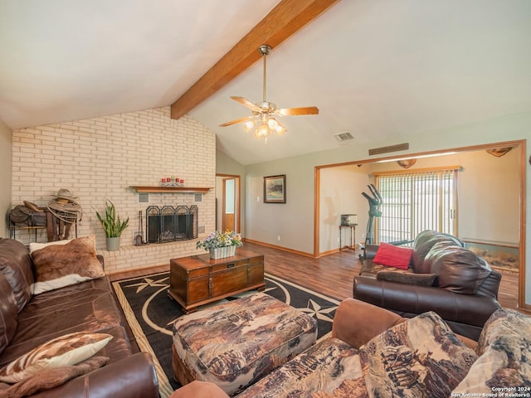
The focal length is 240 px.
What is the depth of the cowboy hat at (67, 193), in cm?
378.1
